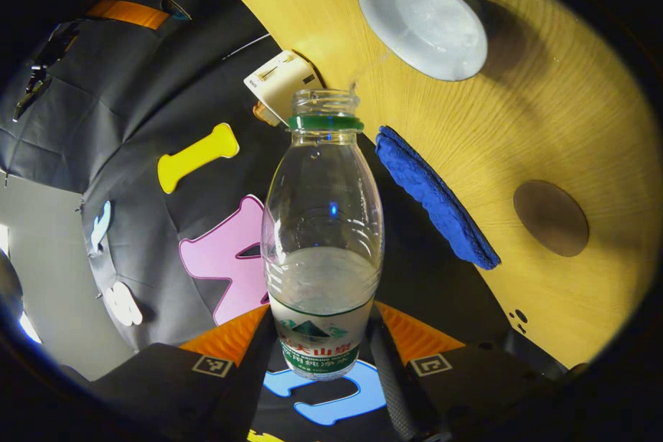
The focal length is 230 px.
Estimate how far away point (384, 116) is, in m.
0.35
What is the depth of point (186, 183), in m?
0.61
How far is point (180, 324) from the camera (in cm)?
50.0
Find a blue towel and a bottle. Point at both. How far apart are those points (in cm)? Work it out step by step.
Blue towel: at (416, 176), depth ≈ 39.3 cm
Bottle: at (323, 208), depth ≈ 9.0 cm
Offset across the image ≈ 17.0 cm
Depth offset = 39.3 - 9.0 = 30.3 cm
Total distance = √(offset across the image² + depth offset²) = √(17.0² + 30.3²) = 34.7 cm
